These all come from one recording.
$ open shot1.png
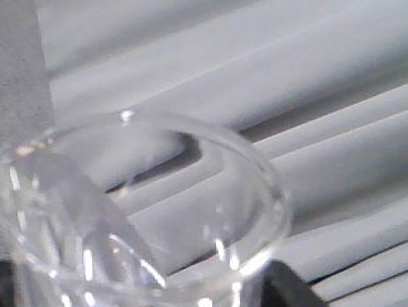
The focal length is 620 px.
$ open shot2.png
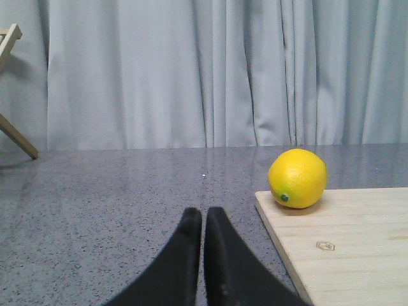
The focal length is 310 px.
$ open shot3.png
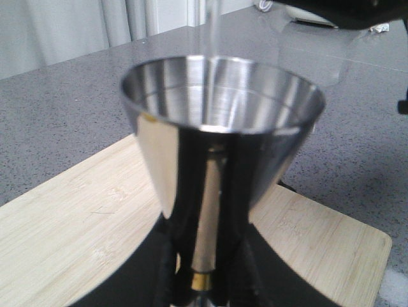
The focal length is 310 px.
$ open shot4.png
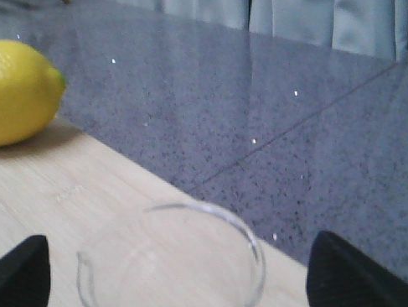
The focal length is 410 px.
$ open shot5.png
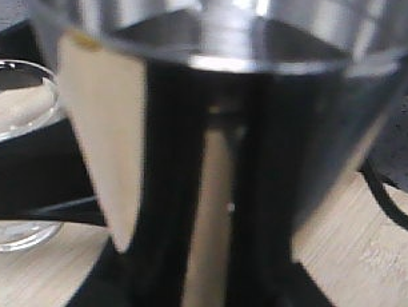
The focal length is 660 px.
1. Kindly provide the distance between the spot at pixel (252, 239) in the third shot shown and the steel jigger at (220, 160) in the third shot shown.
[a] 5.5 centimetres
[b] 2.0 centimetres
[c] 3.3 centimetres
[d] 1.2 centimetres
[c]
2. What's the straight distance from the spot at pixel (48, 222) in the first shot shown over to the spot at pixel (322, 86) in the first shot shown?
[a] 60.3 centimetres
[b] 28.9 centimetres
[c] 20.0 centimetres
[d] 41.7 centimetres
[a]
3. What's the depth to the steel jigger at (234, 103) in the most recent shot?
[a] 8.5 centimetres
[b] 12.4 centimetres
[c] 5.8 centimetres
[c]
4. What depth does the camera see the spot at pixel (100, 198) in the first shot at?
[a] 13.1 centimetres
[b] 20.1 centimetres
[a]
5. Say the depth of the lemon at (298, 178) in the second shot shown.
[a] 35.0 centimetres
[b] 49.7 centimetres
[a]
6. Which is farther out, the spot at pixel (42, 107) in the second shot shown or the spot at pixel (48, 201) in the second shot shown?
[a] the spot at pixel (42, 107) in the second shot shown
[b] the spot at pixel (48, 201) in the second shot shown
[a]
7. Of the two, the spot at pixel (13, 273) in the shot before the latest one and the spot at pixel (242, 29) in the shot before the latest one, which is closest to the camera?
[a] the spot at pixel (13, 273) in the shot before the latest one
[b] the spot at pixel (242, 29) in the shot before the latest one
[a]
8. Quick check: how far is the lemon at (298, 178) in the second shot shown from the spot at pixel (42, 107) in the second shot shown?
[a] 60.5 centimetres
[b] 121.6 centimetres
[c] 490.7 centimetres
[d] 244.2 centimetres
[a]
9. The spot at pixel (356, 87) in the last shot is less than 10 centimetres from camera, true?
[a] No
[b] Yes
[b]
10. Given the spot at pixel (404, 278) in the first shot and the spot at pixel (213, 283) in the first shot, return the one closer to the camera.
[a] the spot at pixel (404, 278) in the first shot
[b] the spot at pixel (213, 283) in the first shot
[b]
